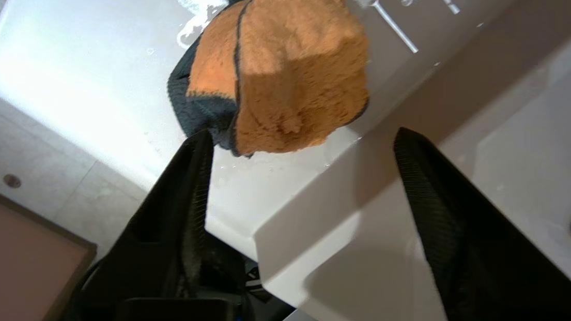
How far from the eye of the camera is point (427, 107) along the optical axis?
200 mm

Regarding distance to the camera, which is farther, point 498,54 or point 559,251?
point 559,251

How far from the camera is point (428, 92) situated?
0.206m

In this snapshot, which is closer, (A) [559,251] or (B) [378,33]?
(B) [378,33]

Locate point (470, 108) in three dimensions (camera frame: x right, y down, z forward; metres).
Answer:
(0.094, -0.027, 0.173)

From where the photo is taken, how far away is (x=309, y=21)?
0.492ft

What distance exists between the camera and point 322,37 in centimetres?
15.1

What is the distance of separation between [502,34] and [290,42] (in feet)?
0.405

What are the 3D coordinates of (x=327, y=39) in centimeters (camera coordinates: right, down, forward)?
(1.9, -5.5, 15.2)

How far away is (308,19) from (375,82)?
8.7 cm

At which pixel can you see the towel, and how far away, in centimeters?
[283,70], 14.7 centimeters

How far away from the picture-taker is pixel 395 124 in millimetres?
213

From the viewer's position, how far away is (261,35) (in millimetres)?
143

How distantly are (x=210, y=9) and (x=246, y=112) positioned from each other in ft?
0.302

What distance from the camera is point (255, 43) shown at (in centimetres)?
14.3

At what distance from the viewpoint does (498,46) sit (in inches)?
7.21

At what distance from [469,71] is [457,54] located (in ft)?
0.078
